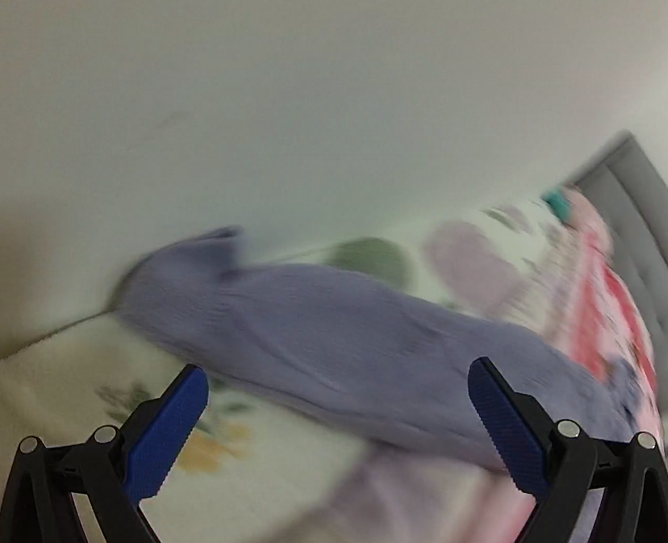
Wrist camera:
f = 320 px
distance from pixel column 364, row 429 to pixel column 141, row 107? (in inches)
Answer: 7.7 in
Compute the depth of pixel column 120, row 354 in camera coordinates. (in inches)
Answer: Maybe 5.5 in.
Distance of pixel column 404, row 469 from the lens? (in inches)
Answer: Pixel column 404, row 469 sits about 6.4 in away.
How far from the camera would you say pixel column 141, row 107 is? (in inches)
Answer: Roughly 3.2 in from the viewpoint.
Estimate the distance between the camera and pixel column 220, row 447. (in inches)
Answer: Around 5.5 in.
